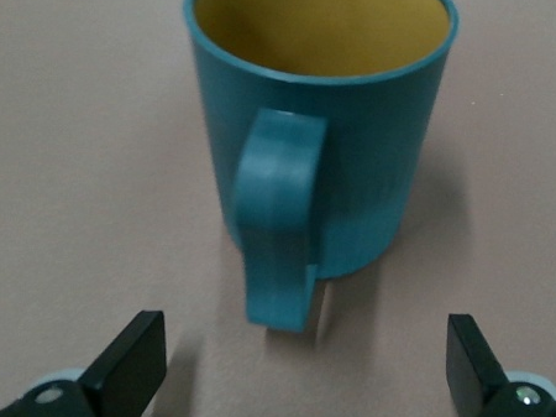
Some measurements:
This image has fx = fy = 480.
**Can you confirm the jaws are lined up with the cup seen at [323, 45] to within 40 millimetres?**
nope

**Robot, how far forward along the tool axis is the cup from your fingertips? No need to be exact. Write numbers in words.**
twenty-five millimetres

